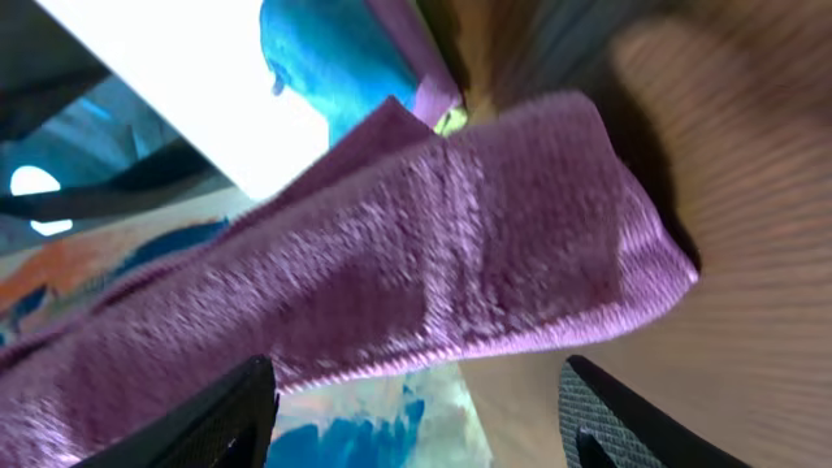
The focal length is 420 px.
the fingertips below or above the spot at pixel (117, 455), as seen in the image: above
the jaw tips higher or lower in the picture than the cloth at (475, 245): lower
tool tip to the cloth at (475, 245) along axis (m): 0.044
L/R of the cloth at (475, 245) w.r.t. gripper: right
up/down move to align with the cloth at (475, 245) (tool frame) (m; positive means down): -0.014
